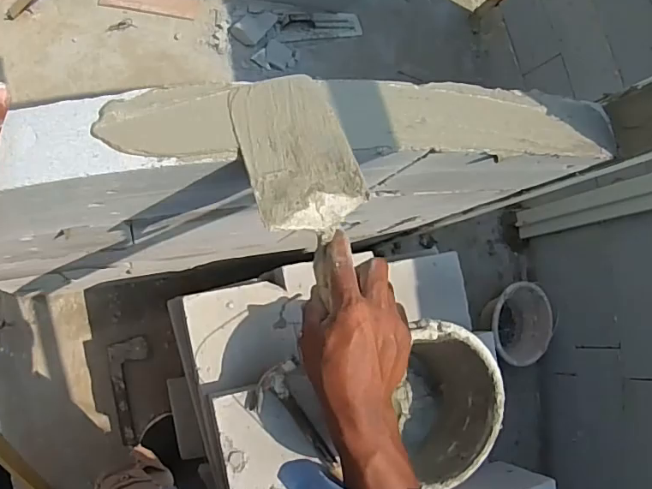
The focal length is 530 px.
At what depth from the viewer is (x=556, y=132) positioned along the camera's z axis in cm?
58.9

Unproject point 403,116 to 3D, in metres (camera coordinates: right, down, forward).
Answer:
(0.077, -0.124, 0.500)

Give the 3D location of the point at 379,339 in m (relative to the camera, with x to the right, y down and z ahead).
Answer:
(0.044, 0.076, 0.421)

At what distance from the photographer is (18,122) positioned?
382mm

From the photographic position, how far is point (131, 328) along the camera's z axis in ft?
4.110

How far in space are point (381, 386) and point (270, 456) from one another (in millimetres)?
531

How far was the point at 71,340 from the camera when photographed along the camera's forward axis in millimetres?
1238

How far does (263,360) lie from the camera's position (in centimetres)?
95.8

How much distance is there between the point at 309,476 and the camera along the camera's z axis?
0.423m

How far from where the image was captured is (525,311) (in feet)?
5.460

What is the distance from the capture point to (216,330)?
37.60 inches

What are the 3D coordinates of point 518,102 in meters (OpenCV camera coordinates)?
(0.223, -0.165, 0.562)

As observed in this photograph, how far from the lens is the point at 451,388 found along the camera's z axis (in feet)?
3.055
